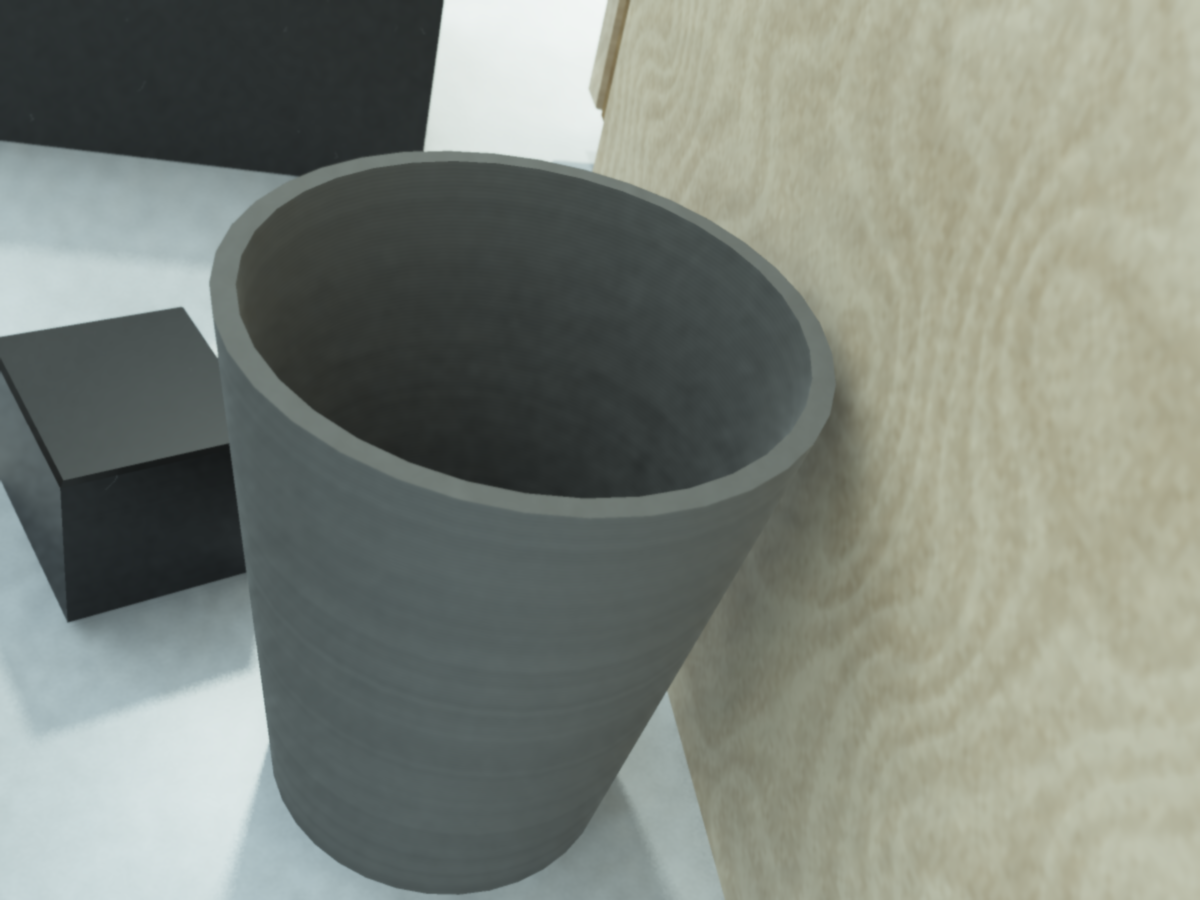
Which of the block @ x=119, y=459 or the cup @ x=455, y=596 is the shorter distance from the camera?
[A] the block
[B] the cup
B
What's the distance from my viewpoint to pixel x=861, y=624?
[A] 9.3 centimeters
[B] 17.0 centimeters
B
In terms of depth, which comes first from the camera: pixel x=541, y=63 or pixel x=752, y=113?
[A] pixel x=752, y=113
[B] pixel x=541, y=63
A
Estimate the camera's range to pixel x=591, y=803.
[A] 20.0 centimeters
[B] 87.7 centimeters
[C] 9.5 centimeters
[D] 41.8 centimeters
A
i need the depth for pixel x=981, y=377
[A] 9.7 centimeters
[B] 14.5 centimeters
B
distance from camera to pixel x=1191, y=400?
[A] 20.9 centimeters
[B] 11.3 centimeters
B
